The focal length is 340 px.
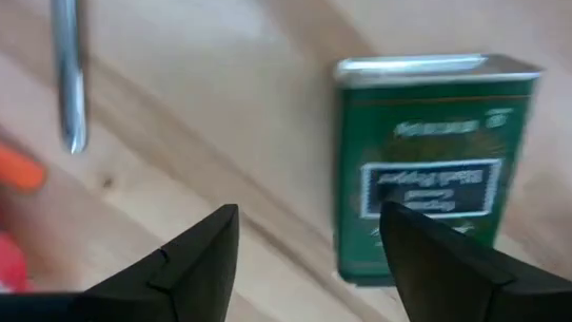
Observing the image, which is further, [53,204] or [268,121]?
[53,204]

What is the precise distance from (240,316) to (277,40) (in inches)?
5.77

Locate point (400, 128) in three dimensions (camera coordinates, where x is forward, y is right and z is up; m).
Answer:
(0.104, 0.035, 0.010)

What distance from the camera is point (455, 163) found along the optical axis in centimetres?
10.7

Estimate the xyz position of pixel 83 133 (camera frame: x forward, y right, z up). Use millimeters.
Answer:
(146, -86, 12)

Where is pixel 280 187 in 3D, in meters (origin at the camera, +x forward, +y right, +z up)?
(0.152, -0.002, -0.012)

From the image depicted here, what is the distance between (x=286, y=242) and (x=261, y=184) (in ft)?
0.109

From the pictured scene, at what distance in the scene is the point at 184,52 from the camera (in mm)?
130

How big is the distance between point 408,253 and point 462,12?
0.086 metres

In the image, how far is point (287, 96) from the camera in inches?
5.29

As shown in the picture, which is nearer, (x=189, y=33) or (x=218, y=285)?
(x=218, y=285)

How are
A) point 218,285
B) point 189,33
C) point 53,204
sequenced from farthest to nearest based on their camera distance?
point 53,204 → point 189,33 → point 218,285

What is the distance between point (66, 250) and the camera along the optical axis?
177 millimetres

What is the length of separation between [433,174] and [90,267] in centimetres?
17.5

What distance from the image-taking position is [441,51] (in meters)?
0.124

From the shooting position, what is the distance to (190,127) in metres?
0.143

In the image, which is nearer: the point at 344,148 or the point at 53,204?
the point at 344,148

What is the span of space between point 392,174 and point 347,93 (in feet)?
0.101

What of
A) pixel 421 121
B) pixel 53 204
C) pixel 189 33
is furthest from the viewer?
pixel 53 204

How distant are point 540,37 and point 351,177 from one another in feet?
0.274

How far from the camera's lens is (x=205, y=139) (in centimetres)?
14.5

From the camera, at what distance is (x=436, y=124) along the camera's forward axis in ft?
0.336

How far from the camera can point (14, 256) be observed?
151 mm
